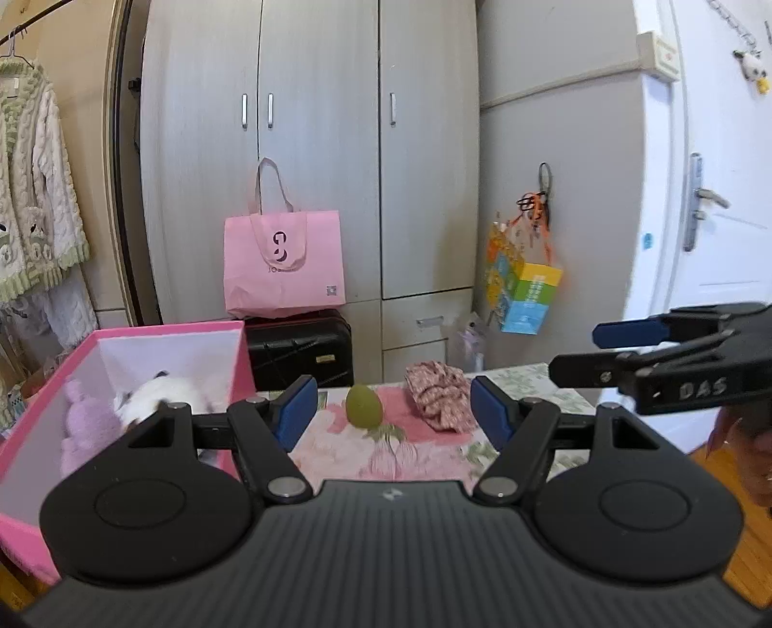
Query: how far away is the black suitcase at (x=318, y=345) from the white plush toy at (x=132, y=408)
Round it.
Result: 67 cm
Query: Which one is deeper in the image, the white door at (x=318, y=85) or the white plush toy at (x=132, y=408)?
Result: the white door
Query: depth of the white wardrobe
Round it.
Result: 95 cm
